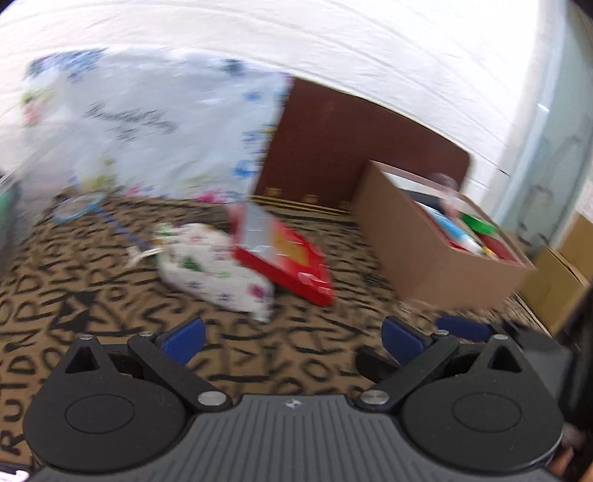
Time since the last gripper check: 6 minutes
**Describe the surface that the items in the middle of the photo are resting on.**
They are resting on a flat surface with a brown and black pattern.

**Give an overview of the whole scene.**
A dark two-fingered gripper with blue pads reaches over a brown and black patterned surface. A red package and a white floral-patterned cloth item lie in the middle, with an open cardboard box of assorted items on the right. Behind them are a white floral sheet, a dark brown panel and a white painted brick wall.

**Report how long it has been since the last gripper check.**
It has been 6 minutes since the last gripper check.

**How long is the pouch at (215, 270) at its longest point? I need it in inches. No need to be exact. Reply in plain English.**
I'd say 5 in.

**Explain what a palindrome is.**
A palindrome is a word or phrase that reads the same forwards and backwards, such as "level".

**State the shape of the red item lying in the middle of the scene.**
Roughly rectangular

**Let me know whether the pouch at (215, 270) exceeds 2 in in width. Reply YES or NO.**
YES

